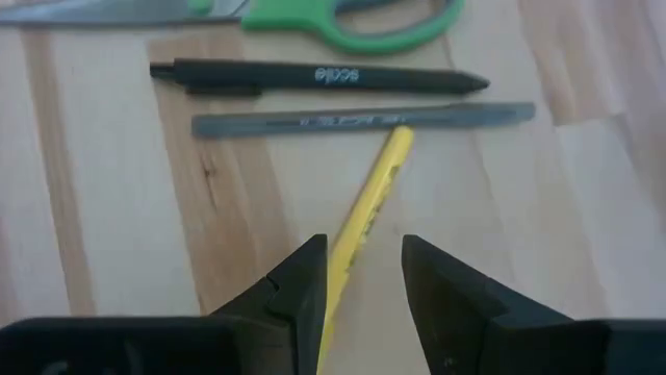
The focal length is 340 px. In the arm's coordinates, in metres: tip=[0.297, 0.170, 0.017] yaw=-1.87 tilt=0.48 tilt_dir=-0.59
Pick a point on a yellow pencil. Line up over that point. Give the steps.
Yellow pencil: pixel (372, 198)
Where the gripper would land: (350, 242)
Offset right in the image ≈ 0.009 m
Offset up in the image ≈ 0.018 m
Image right, in the arm's axes = (cos(yaw), sin(yaw)) = (cos(-1.87), sin(-1.87)) = (-0.295, -0.956)
Image up, in the arm's axes = (-sin(yaw), cos(yaw)) = (0.956, -0.295)
Move = offset right × image right + offset up × image up = 0.009 × (-0.295, -0.956) + 0.018 × (0.956, -0.295) = (0.015, -0.014) m
Goal = tip + move = (0.297, 0.170) + (0.015, -0.014) = (0.312, 0.156) m
Length of the move = √(0.015² + (-0.014)²) = 0.021 m
Lined up already (within 0.02 m)? 0.021 ≥ 0.02, so no
